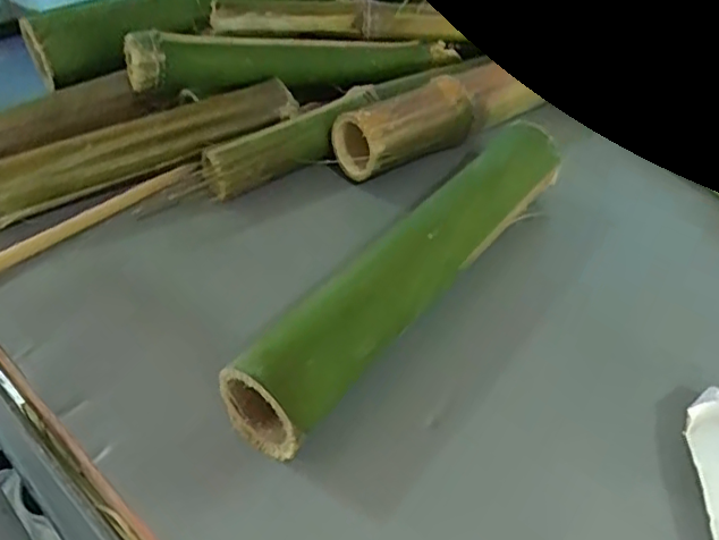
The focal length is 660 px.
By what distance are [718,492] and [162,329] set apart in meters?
0.189

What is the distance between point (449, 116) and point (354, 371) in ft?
0.548

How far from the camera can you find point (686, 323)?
0.793ft

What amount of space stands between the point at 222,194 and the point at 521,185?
0.132 metres

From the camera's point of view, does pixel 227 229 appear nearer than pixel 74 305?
No

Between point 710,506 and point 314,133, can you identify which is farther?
point 314,133

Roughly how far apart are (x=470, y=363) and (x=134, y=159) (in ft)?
0.598

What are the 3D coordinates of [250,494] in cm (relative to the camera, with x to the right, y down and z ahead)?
(-3.1, 6.4, 18.9)

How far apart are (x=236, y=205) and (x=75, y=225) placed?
70 mm

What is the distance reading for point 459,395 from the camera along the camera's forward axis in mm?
210

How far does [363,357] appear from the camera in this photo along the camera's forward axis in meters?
0.203

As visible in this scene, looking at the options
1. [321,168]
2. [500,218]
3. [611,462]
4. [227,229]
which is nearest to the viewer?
[611,462]

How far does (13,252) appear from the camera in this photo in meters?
0.271

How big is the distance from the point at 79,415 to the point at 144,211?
0.376 feet

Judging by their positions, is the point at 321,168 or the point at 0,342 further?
the point at 321,168

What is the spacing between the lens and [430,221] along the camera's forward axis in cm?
24.0

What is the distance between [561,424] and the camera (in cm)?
20.7

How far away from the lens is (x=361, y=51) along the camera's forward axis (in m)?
0.366

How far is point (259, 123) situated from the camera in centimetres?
31.9

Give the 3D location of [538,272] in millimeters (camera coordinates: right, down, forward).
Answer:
(68, 1, 251)

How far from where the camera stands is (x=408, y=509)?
184mm

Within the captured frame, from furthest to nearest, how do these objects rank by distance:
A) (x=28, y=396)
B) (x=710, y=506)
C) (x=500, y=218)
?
(x=500, y=218)
(x=28, y=396)
(x=710, y=506)

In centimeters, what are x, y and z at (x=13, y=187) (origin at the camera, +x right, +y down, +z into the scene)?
(-14.9, -3.5, 28.3)
